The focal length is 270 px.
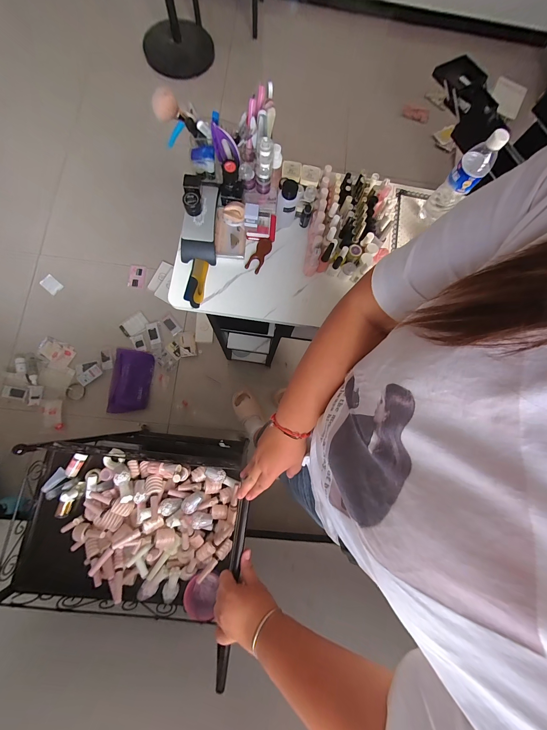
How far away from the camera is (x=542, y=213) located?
17.5 centimetres

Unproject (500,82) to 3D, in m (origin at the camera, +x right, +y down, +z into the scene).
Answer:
(1.456, -1.812, 1.752)

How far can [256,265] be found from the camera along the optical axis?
672 millimetres

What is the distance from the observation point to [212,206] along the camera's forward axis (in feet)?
2.103

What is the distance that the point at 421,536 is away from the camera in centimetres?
18.3

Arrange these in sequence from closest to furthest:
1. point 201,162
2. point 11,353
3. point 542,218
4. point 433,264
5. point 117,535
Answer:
point 542,218 → point 433,264 → point 117,535 → point 201,162 → point 11,353

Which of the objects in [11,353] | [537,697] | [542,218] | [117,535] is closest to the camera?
[537,697]

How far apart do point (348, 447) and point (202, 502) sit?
1.589 feet

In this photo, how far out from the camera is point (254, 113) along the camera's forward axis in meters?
0.563

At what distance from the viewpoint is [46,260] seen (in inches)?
52.86

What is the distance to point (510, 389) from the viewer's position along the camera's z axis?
16.1 centimetres

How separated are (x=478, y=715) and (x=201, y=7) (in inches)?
114.54

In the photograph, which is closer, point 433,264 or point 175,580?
point 433,264

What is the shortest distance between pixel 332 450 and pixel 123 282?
1.452m

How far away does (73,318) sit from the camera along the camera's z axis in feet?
4.463

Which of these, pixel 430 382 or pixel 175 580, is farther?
pixel 175 580

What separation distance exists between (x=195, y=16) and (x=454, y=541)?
108.63 inches

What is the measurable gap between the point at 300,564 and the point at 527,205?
1.151 m

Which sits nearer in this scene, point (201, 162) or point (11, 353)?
point (201, 162)

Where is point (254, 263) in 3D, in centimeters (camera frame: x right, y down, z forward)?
(-4.7, -24.9, 67.0)

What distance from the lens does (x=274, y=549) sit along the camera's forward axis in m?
1.053

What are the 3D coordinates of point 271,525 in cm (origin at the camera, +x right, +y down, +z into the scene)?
(-0.7, 74.5, 126.9)

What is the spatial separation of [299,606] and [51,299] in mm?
1671
